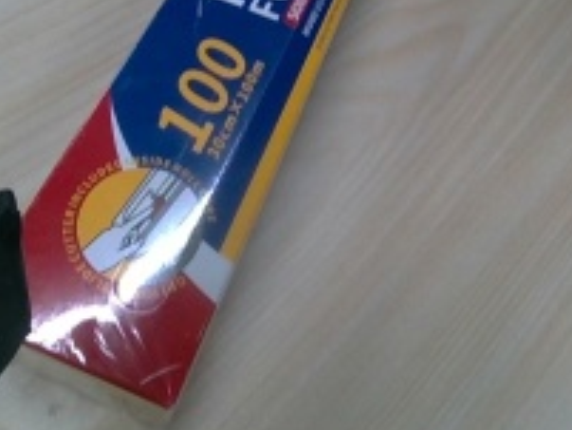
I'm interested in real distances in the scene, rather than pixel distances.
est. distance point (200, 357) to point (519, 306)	11.6 cm
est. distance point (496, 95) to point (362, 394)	14.1 cm
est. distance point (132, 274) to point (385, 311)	9.9 cm
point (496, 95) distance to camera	26.3 cm
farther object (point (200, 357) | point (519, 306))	point (519, 306)
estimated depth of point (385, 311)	21.2 cm
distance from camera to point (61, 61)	21.6 cm
